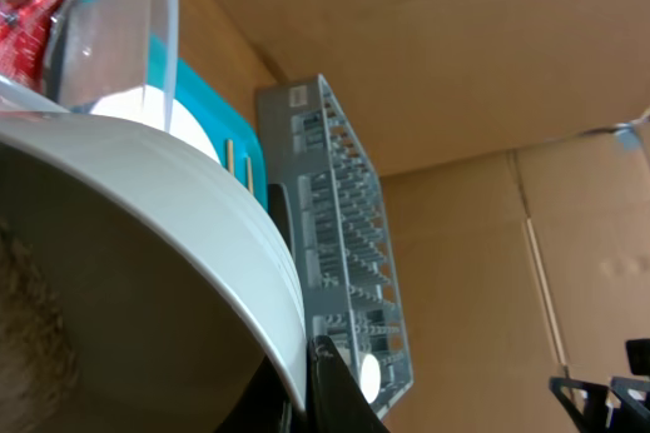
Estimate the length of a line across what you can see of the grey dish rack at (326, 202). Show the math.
True size ~ 40.8 cm
Edge pixels: (304, 82), (357, 377)
Size in the image = sqrt((357 - 304)**2 + (377 - 82)**2) = 300 px
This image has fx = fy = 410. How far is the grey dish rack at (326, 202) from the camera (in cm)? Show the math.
Distance from the camera = focal length * true size / size in the image = 410 * 40.8 / 300 = 55.8 cm
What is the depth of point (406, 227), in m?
1.197
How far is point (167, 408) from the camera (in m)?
0.131
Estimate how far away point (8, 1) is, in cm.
22.6
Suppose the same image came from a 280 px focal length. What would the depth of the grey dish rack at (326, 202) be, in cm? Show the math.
Distance from the camera = focal length * true size / size in the image = 280 * 40.8 / 300 = 38.1 cm
